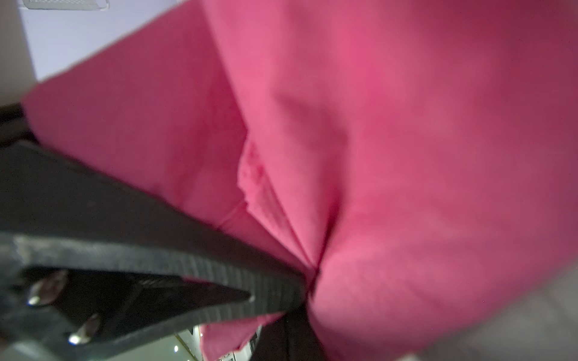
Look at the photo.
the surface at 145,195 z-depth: 4.9 centimetres
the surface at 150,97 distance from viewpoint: 4.6 centimetres
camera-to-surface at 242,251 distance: 5.3 centimetres
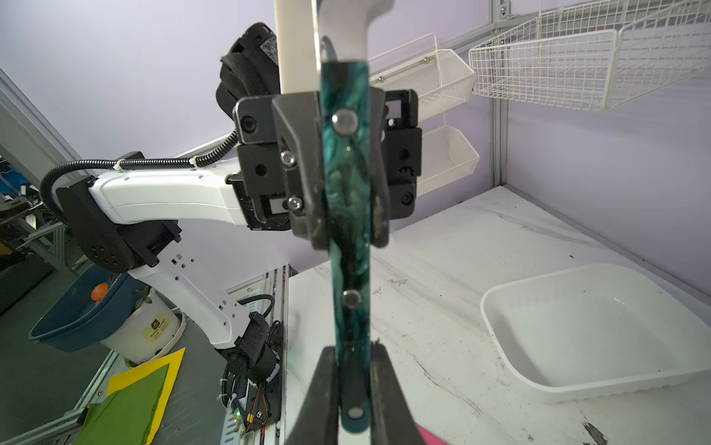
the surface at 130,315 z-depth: 60.8 centimetres
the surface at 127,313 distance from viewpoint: 59.8 centimetres
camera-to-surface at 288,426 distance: 44.4 centimetres
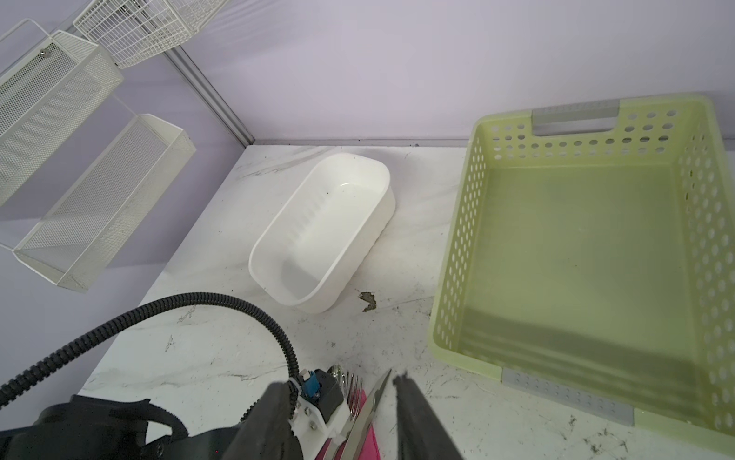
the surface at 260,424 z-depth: 7.4 centimetres
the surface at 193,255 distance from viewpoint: 66.7 centimetres
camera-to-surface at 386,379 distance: 38.2 centimetres
